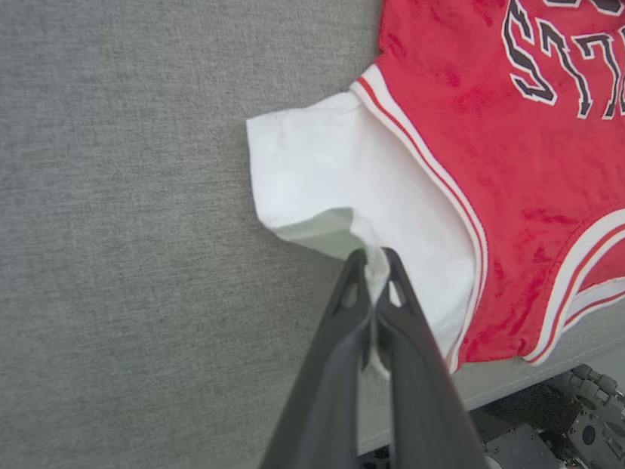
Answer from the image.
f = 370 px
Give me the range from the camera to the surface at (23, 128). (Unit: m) Depth: 0.142 m.
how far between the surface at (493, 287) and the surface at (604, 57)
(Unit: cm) It comes to 17.0 cm.
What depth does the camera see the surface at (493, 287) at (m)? It's 0.186 m away.
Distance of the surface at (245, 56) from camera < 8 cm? no
